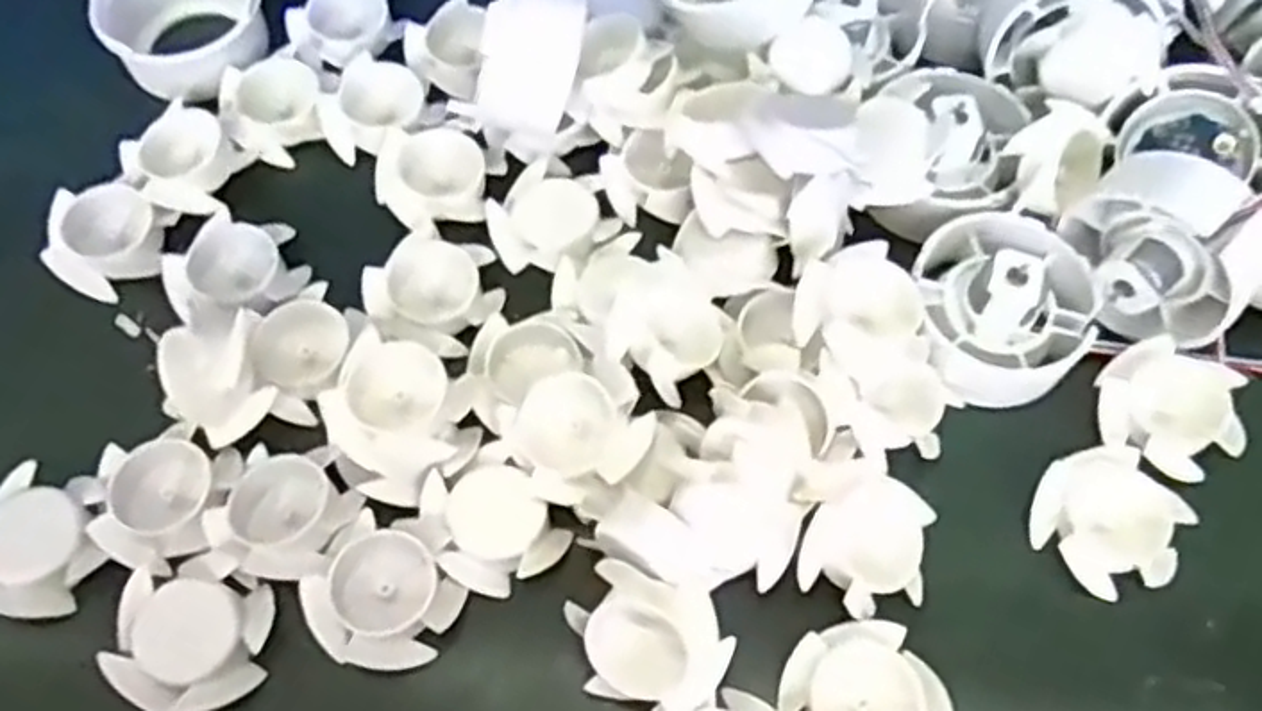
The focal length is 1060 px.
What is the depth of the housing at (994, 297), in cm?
31.4
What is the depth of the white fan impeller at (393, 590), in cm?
28.0
